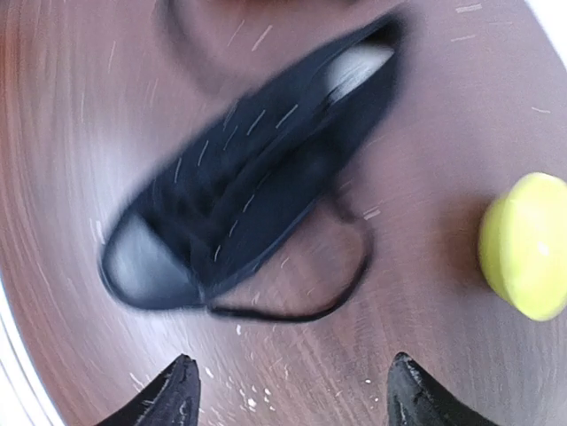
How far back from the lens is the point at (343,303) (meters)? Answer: approx. 0.204 meters
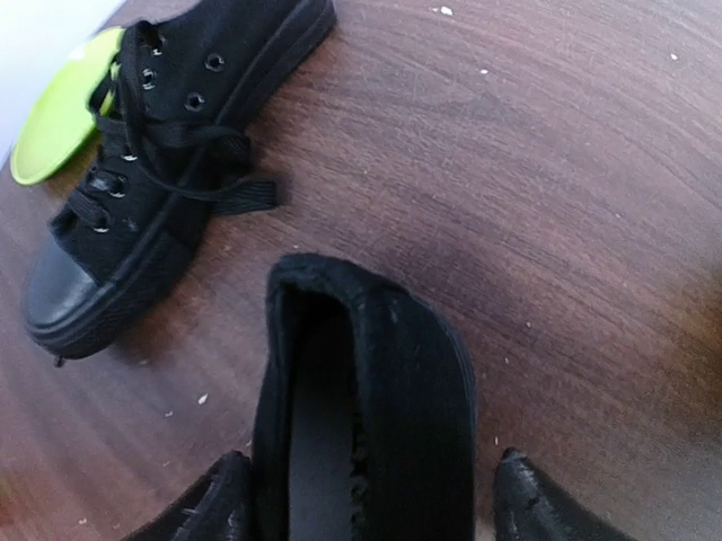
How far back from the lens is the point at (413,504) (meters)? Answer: approx. 0.073 meters
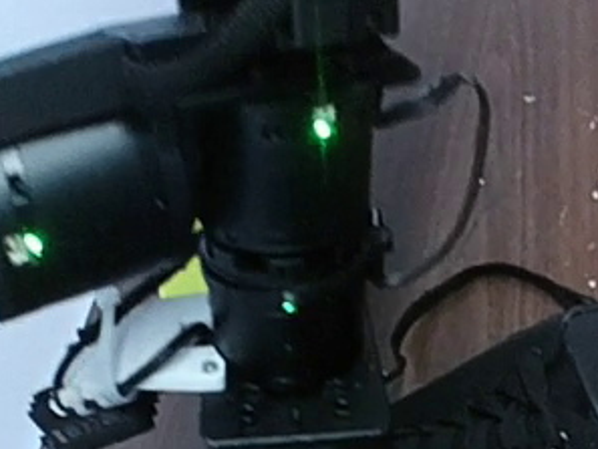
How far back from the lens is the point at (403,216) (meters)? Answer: approx. 0.429 meters
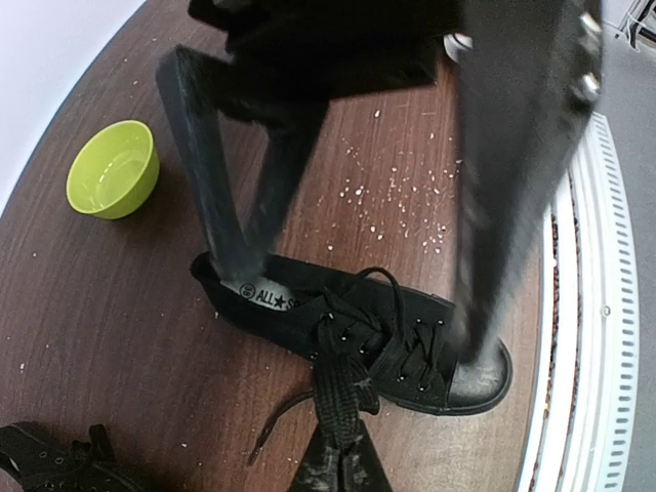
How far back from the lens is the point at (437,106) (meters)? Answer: approx. 0.359 meters
